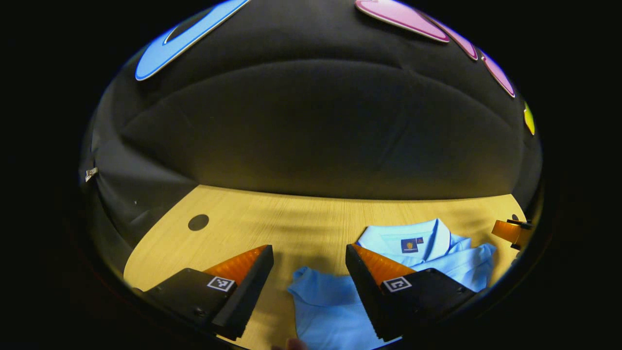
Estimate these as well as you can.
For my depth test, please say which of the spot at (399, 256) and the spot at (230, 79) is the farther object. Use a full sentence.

Of the spot at (399, 256) and the spot at (230, 79), the camera is farther from the spot at (399, 256).

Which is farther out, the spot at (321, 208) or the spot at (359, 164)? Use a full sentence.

Of the spot at (321, 208) and the spot at (359, 164), the one farther from the camera is the spot at (321, 208).

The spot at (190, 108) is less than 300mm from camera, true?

yes

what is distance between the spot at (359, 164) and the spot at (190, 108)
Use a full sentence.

Between the spot at (359, 164) and the spot at (190, 108), the distance is 265mm.

